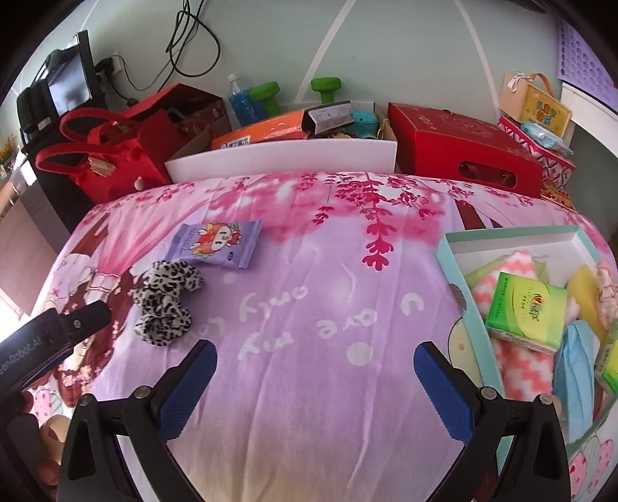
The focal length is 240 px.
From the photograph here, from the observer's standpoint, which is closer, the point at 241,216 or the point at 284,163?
the point at 241,216

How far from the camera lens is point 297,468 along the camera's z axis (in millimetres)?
113

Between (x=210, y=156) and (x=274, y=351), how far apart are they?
338 millimetres

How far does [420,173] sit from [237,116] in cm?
47.1

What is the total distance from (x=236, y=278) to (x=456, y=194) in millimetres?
293

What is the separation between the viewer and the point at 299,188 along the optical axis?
29.4 centimetres

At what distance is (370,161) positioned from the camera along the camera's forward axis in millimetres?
322

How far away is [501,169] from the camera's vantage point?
32.2 cm

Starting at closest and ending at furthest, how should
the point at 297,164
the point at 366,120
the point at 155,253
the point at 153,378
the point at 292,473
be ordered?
the point at 292,473
the point at 153,378
the point at 155,253
the point at 297,164
the point at 366,120

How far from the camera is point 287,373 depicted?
15.6cm

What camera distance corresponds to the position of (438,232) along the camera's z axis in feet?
0.751

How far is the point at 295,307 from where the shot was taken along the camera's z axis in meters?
0.190

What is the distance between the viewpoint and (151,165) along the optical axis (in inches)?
12.80

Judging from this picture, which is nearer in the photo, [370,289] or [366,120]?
[370,289]

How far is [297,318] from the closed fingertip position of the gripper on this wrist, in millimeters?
56

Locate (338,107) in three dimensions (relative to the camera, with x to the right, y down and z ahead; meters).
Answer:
(0.047, -0.302, 0.356)

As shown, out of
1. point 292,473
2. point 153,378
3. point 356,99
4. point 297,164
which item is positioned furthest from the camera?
point 356,99

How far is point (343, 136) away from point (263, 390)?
0.419m

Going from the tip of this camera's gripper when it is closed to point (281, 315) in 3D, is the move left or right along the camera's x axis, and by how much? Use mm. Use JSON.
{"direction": "left", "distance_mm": 26}

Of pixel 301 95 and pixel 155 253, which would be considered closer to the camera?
pixel 155 253

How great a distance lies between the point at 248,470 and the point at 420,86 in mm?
755

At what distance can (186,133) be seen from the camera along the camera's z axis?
0.399 metres

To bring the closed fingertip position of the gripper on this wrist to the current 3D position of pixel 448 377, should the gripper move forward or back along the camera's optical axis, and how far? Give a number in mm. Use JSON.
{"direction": "back", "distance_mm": 56}

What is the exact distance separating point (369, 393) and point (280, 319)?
0.089m

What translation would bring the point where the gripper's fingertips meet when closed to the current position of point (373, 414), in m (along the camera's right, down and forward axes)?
(0.039, 0.057, 0.004)

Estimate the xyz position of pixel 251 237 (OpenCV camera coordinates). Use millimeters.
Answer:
(-60, -34, 224)

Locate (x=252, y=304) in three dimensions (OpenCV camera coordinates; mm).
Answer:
(-51, 27, 194)
